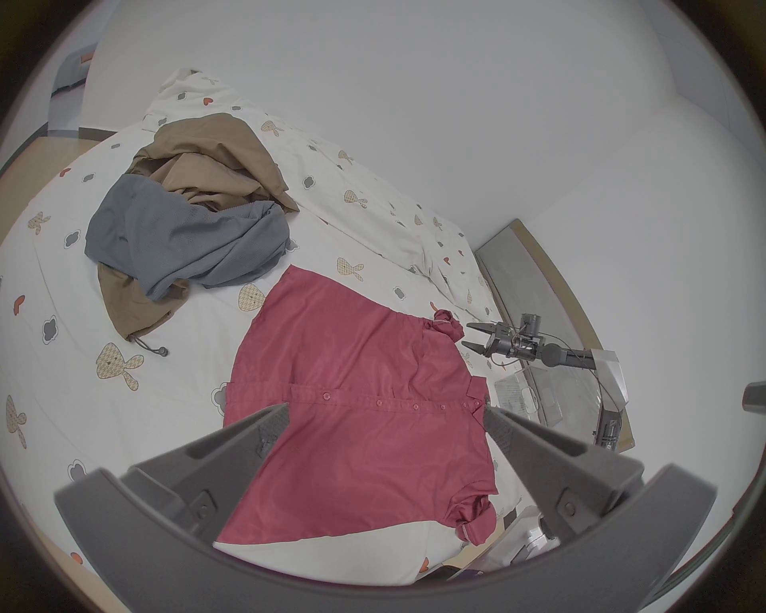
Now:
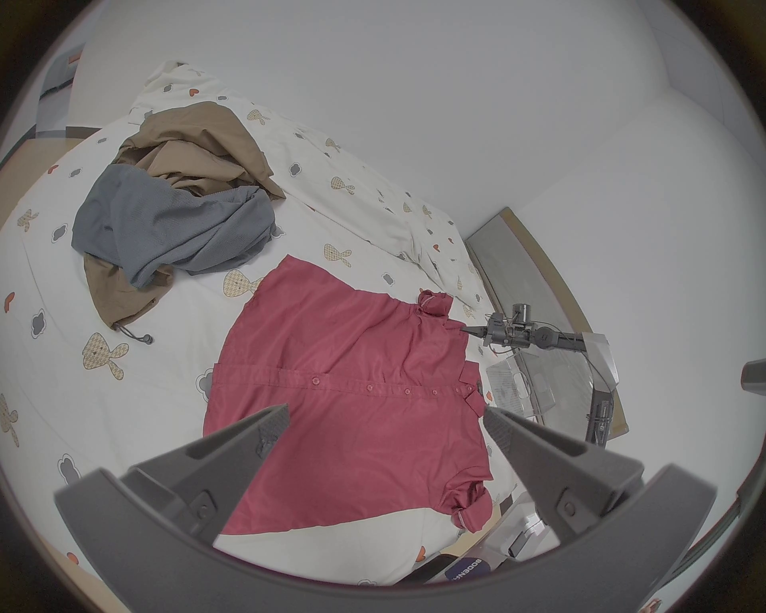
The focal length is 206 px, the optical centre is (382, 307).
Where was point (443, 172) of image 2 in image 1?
[454, 184]
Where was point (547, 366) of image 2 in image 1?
[555, 380]
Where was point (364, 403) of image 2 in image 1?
[374, 418]
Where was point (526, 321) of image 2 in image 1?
[533, 333]
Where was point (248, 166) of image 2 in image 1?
[264, 180]
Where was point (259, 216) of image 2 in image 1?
[274, 232]
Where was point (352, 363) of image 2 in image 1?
[363, 378]
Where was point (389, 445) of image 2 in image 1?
[397, 459]
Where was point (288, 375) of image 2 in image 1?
[301, 390]
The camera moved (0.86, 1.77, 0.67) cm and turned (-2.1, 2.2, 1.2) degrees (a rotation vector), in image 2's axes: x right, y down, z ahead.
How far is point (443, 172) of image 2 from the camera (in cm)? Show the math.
In image 1: (454, 184)
Lens distortion: too large to triangulate
Depth ≈ 99.2 cm
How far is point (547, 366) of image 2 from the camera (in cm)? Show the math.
In image 1: (555, 380)
Lens distortion: too large to triangulate
Depth ≈ 82.5 cm
